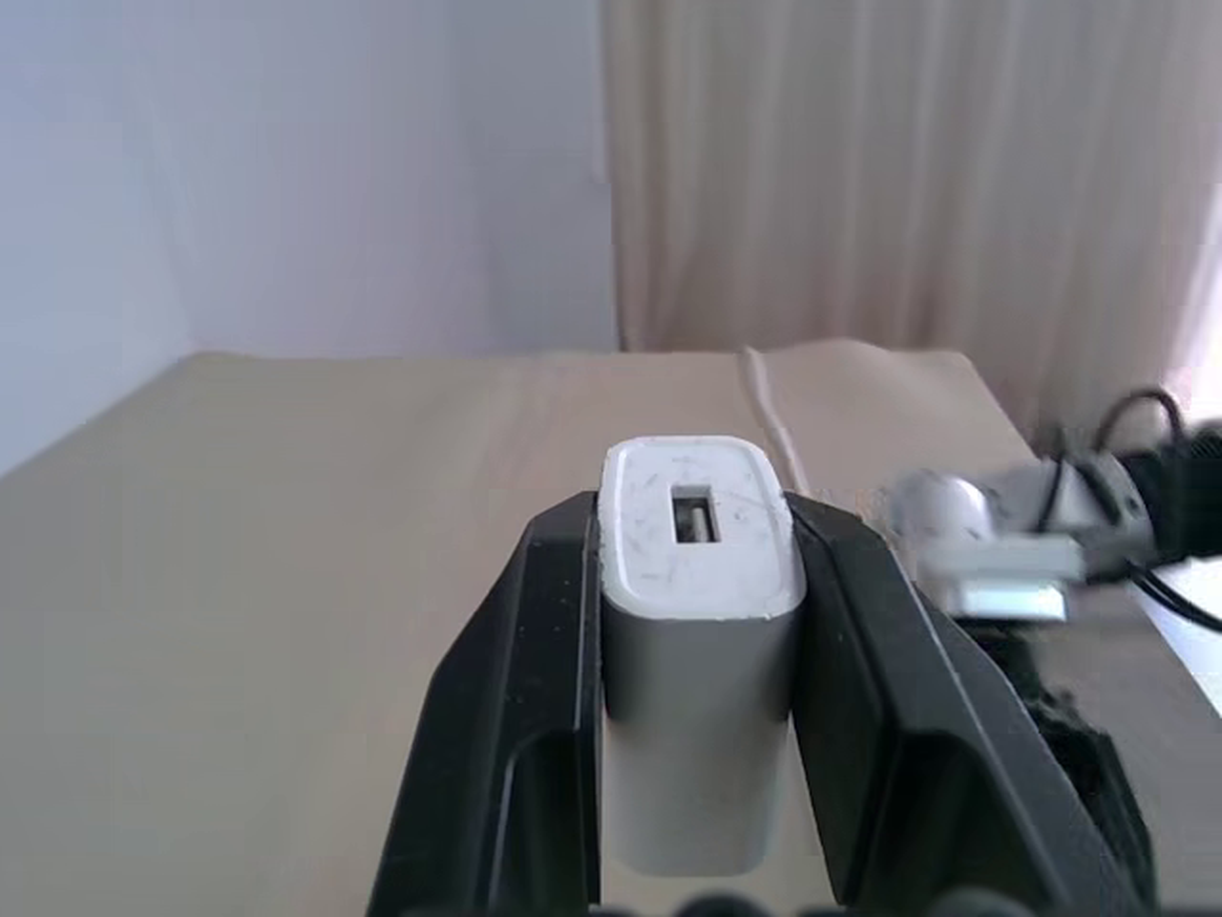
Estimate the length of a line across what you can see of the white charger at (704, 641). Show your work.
Physical size ≈ 5.7 cm
Endpoints: (698, 437), (712, 876)
Size in the image = √((712 − 698)² + (876 − 437)²) = 439 px
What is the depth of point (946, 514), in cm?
34.7
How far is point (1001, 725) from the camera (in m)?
0.06
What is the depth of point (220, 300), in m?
0.84
